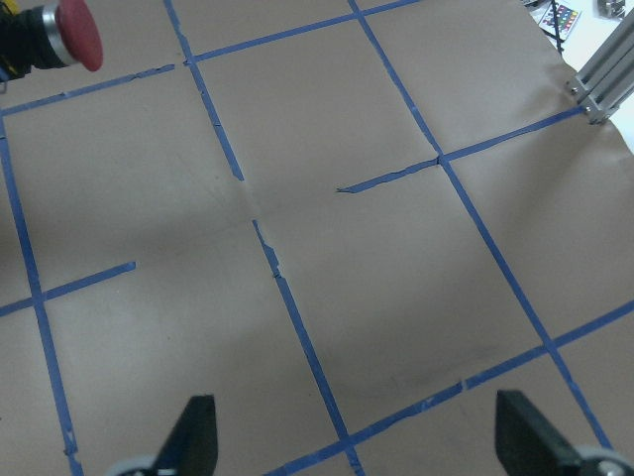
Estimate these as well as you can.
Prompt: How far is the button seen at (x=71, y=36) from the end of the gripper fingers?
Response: roughly 219 mm

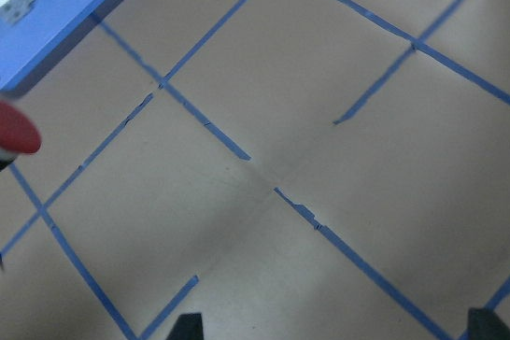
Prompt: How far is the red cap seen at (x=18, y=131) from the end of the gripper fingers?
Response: roughly 203 mm

